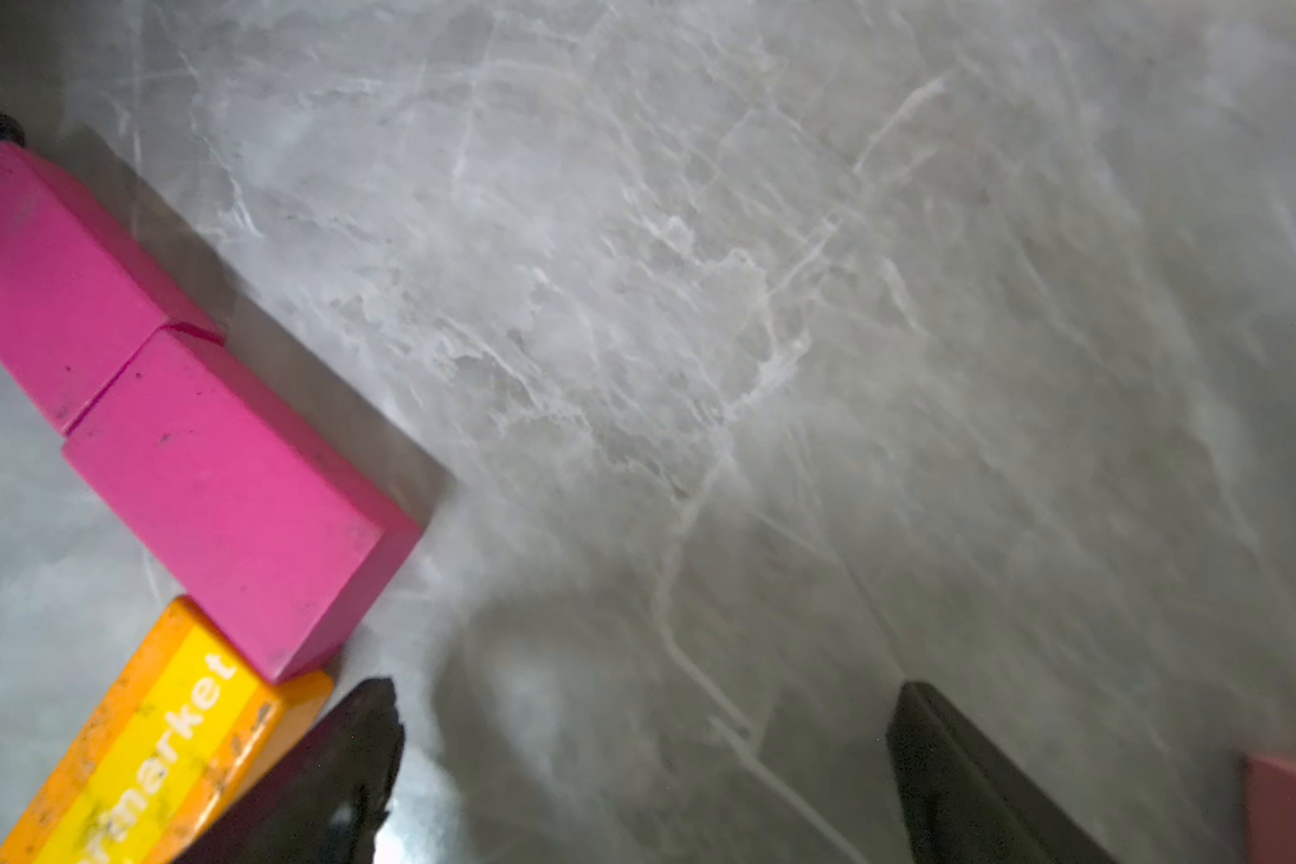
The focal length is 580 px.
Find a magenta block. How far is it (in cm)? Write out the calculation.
Location: (223, 477)
Edges: (108, 388), (360, 618)
Size in the image = √((360 − 108)² + (618 − 388)²) = 341 px
Real size ≈ 6.2 cm
Depth = focal length × real size / size in the image = 580 × 6.2 / 341 = 10.5 cm
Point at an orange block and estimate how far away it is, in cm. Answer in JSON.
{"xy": [150, 763], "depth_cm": 9.5}
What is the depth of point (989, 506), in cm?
10.5
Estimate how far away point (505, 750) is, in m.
0.10
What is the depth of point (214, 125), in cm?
13.7
